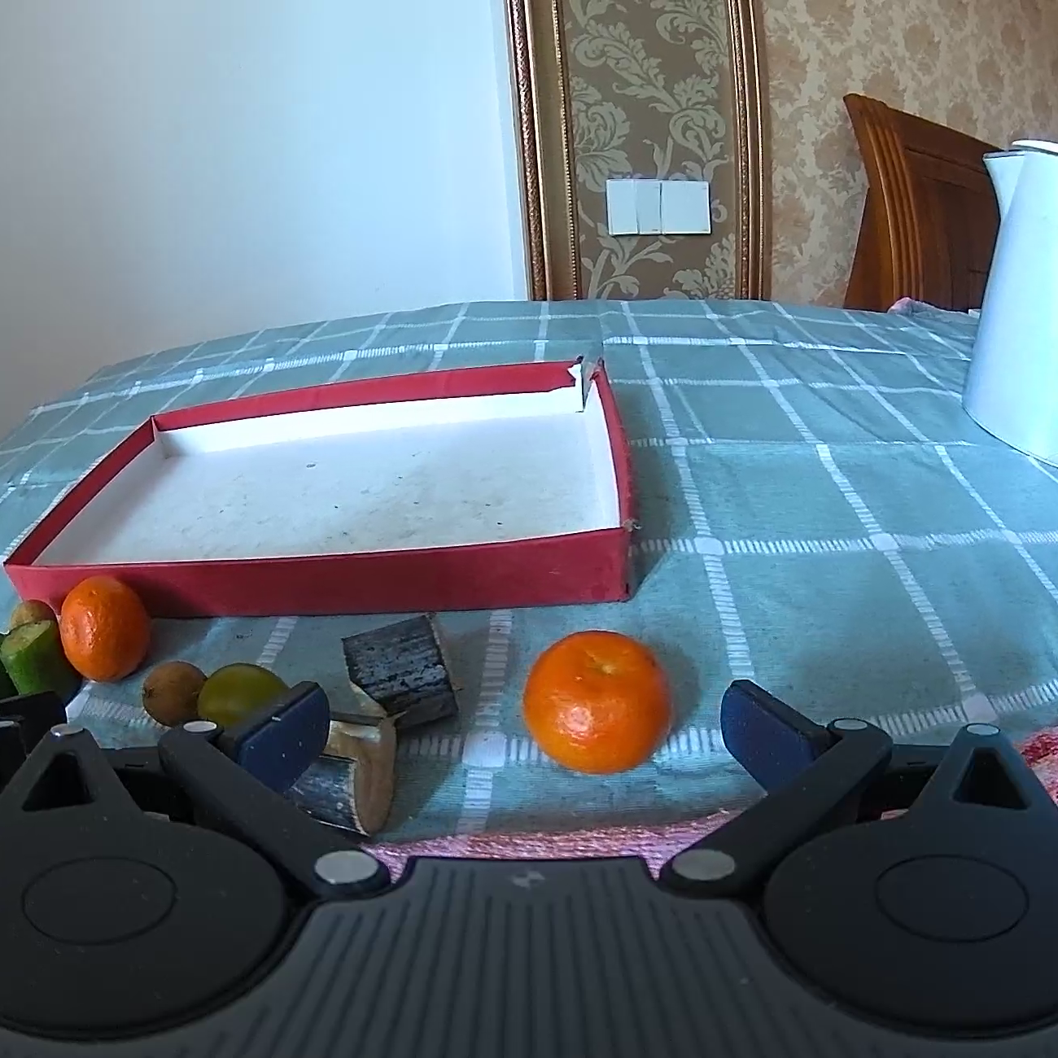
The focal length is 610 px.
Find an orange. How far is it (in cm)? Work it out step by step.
Pixel: (597, 703)
Opposite edges: (523, 702), (671, 702)
Apparent size = 671 - 523 = 148 px
Physical size ≈ 4.2 cm
Distance from the camera = focal length × physical size / apparent size = 610 × 4.2 / 148 = 17.3 cm
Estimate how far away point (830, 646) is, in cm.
20.7
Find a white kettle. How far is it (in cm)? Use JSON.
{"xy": [1031, 351], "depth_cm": 30.0}
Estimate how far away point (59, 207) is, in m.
0.66
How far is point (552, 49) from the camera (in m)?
0.65
